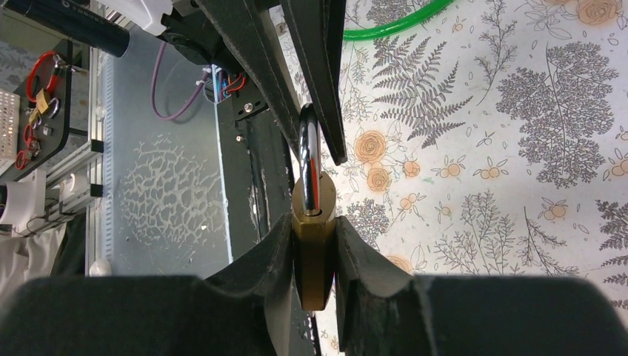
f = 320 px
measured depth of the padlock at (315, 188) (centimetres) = 11
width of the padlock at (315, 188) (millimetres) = 16
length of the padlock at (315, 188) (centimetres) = 7
